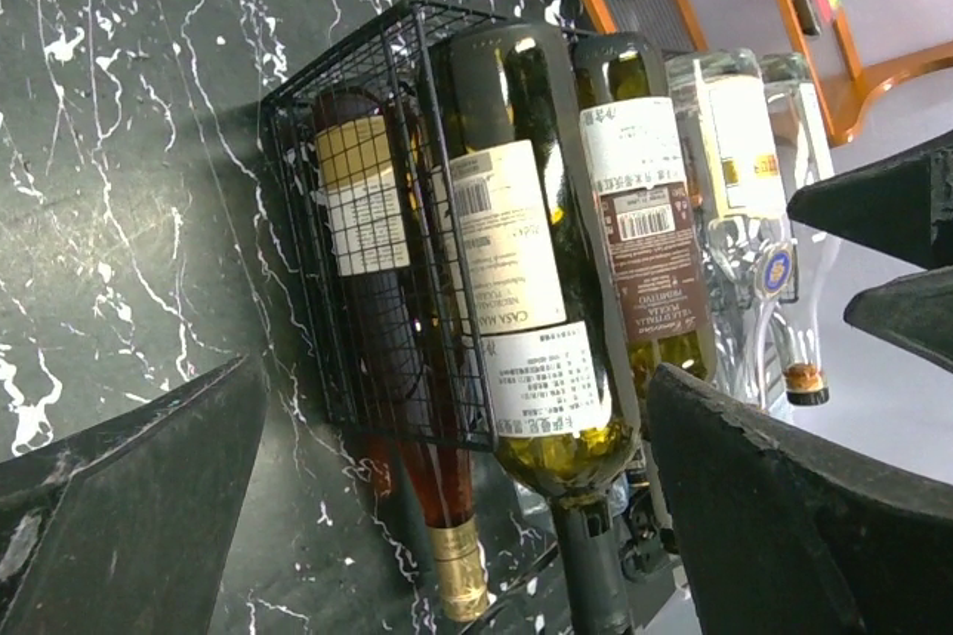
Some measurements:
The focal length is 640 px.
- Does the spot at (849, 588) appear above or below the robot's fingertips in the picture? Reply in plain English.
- The spot at (849, 588) appears below the robot's fingertips in the picture.
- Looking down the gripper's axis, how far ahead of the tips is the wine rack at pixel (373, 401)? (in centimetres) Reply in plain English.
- The wine rack at pixel (373, 401): 10.1 centimeters.
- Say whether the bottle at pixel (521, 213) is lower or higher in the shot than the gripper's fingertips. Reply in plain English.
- In the shot, the bottle at pixel (521, 213) appears higher than the gripper's fingertips.
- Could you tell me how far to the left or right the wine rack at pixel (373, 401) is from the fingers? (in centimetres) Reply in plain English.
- I'd say 4.7 centimeters to the left.
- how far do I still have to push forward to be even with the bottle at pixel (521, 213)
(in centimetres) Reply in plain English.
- Close to 11.3 centimeters.
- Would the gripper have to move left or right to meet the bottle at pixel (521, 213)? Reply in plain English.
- The bottle at pixel (521, 213)? right.
